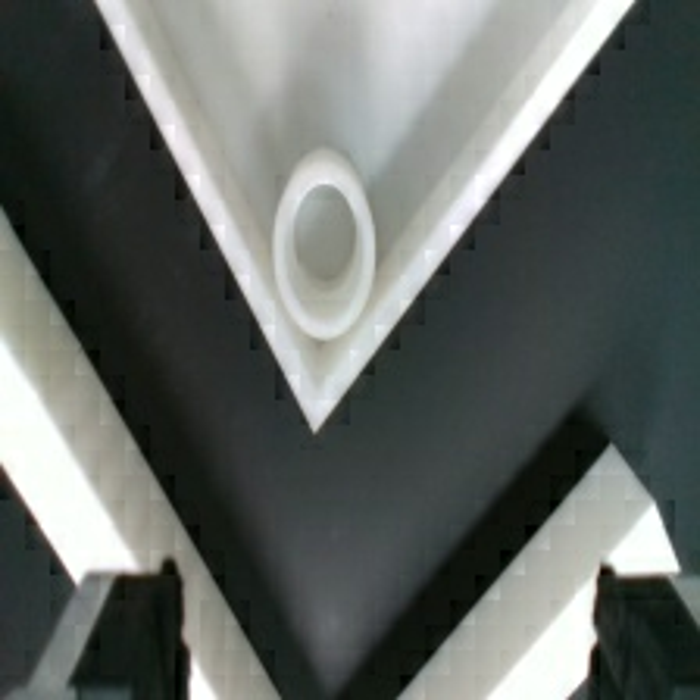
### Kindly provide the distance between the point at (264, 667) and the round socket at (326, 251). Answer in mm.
Approximately 105 mm.

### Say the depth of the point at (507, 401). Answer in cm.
Approximately 19.7 cm.

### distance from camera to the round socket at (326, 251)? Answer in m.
Approximately 0.179 m.

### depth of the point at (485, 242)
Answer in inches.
Approximately 7.3 in.

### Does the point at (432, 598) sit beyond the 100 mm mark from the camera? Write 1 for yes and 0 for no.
1

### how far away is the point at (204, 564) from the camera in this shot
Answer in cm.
Approximately 20.1 cm.

